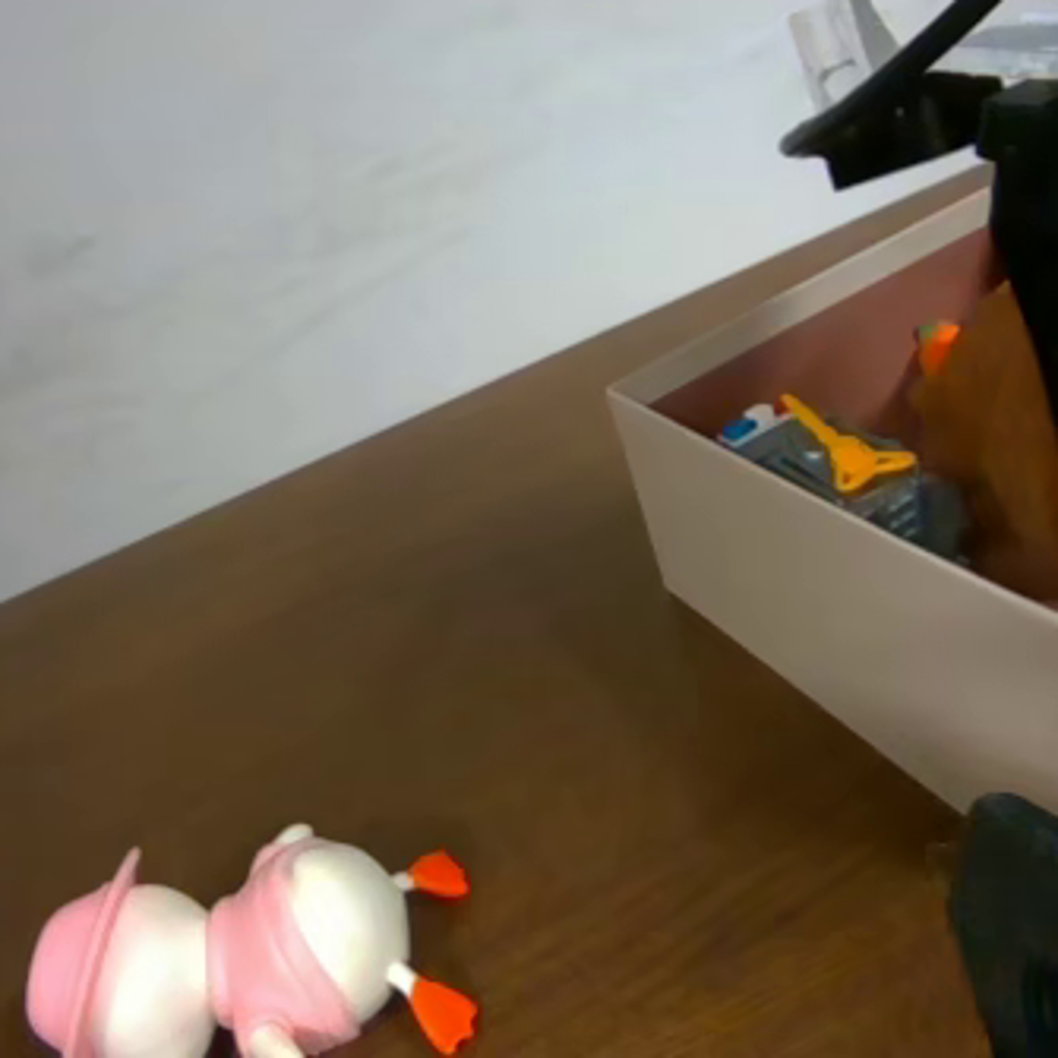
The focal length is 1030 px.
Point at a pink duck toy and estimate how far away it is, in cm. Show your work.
Position in the image: (276, 967)
Edges: (38, 946), (407, 938)
Size in pixels = √((407 − 38)² + (946 − 938)²) = 369 px
Physical size ≈ 10.2 cm
Distance from the camera = focal length × physical size ÷ size in pixels = 1030 × 10.2 ÷ 369 = 28.5 cm
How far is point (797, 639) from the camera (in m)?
0.324
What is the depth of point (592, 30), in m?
0.584
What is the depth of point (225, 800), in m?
0.392
